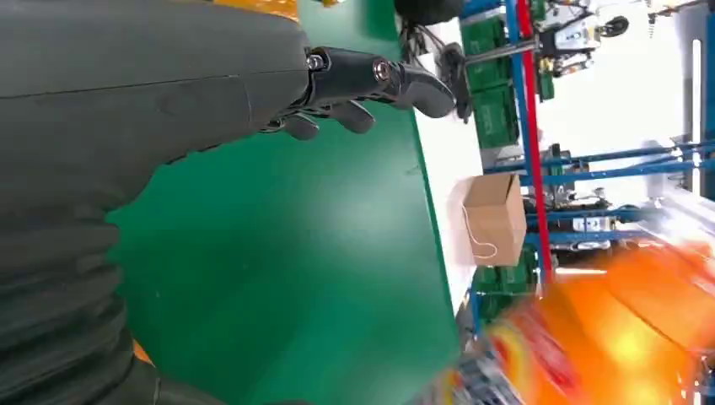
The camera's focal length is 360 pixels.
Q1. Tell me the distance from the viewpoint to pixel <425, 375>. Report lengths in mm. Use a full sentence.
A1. From where the picture was taken, pixel <425, 375> is about 661 mm away.

